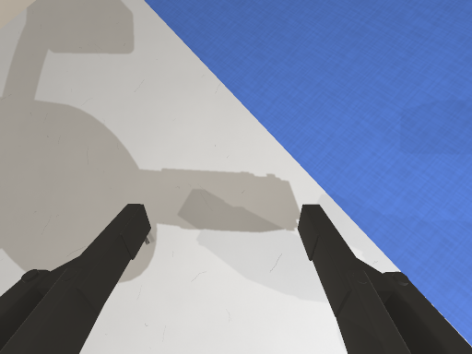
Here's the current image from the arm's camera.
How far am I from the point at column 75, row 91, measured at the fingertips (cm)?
approx 20.1 cm
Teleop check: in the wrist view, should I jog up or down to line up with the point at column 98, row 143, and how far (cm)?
It's 2.3 cm up.
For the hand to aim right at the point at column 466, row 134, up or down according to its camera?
Shift up.
